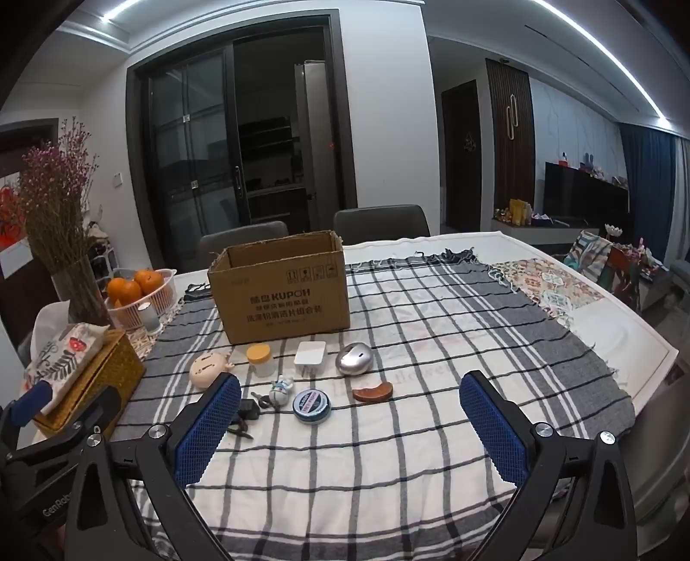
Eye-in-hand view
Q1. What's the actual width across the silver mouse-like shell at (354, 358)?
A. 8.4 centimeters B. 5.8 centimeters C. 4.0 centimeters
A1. B.

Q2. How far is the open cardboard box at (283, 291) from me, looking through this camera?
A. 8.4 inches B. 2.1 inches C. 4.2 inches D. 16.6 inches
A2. D.

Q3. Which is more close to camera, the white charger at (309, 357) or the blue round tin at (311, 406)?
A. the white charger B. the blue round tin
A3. B.

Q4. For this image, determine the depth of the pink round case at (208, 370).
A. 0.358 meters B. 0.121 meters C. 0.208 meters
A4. A.

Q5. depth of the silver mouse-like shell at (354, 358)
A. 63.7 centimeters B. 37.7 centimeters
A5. B.

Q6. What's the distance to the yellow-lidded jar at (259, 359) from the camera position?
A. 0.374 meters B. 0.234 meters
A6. A.

